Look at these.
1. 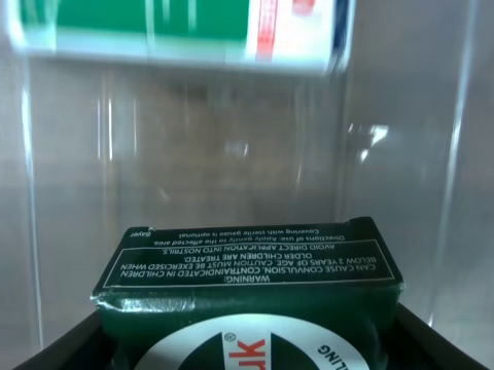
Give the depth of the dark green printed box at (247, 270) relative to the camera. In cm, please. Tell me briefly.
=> 7.2 cm, roughly.
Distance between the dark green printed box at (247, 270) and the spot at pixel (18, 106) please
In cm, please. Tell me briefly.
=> Straight line: 13.2 cm.
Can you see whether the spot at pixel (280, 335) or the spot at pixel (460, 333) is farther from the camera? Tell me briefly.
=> The spot at pixel (460, 333).
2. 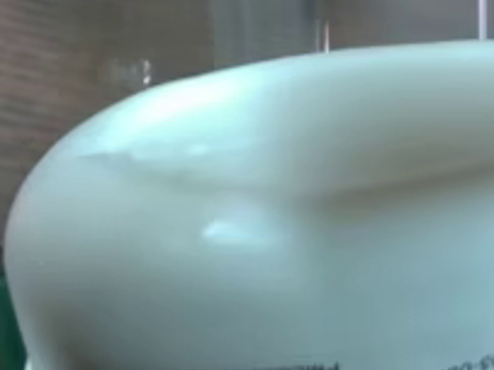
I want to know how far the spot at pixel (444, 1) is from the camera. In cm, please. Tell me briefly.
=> Close to 24.4 cm.
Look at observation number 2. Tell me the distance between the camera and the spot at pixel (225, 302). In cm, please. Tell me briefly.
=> Close to 6.7 cm.
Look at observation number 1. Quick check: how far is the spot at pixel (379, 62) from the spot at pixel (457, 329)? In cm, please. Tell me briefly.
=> ~16.3 cm
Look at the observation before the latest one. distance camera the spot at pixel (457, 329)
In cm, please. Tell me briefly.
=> 19.5 cm from the camera.
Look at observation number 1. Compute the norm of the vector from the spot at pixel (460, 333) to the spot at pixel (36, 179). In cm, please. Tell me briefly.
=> About 24.5 cm.
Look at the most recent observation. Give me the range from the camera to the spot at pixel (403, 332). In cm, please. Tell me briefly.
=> Depth: 6.7 cm.
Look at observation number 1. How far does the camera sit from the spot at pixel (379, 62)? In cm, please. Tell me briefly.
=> 16.4 cm.
